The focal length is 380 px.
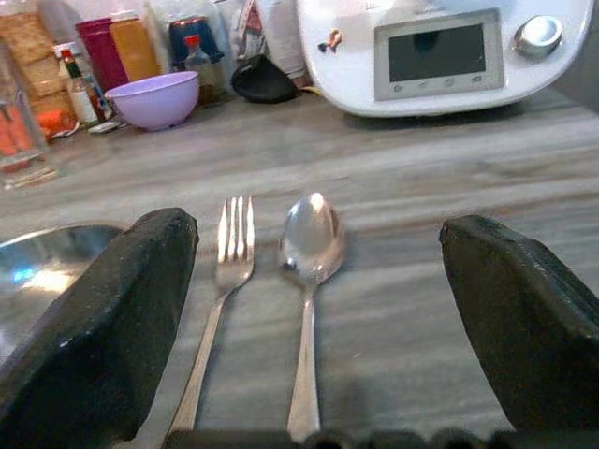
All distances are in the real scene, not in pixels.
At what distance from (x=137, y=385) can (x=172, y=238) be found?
31 millimetres

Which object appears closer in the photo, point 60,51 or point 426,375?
point 426,375

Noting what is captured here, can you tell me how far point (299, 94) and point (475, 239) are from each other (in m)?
0.563

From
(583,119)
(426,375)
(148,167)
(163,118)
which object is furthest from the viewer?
(163,118)

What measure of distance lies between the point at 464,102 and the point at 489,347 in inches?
13.25

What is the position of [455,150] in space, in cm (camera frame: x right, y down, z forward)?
(13.5, -6.2, 33.0)

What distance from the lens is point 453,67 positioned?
369 mm

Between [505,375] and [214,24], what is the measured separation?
0.699 m

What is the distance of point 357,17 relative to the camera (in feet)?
1.339

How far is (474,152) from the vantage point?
32.0cm

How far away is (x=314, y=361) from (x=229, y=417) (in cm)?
4.1

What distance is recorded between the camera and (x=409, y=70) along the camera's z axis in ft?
1.252

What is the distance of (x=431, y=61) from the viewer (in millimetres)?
376

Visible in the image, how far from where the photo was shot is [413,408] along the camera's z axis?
0.458 feet

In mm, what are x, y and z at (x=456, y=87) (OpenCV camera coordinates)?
(151, -129, 366)

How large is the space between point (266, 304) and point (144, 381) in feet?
0.433

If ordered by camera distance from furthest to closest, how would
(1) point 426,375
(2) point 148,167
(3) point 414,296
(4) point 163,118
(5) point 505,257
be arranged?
(4) point 163,118 → (2) point 148,167 → (3) point 414,296 → (1) point 426,375 → (5) point 505,257

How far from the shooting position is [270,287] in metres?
0.212

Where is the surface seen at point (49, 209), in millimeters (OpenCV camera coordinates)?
(-251, -12, 379)

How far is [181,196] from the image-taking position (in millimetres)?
345

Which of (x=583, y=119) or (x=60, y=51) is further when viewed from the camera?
(x=60, y=51)

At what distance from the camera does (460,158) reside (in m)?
0.314

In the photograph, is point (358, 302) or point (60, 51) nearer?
point (358, 302)
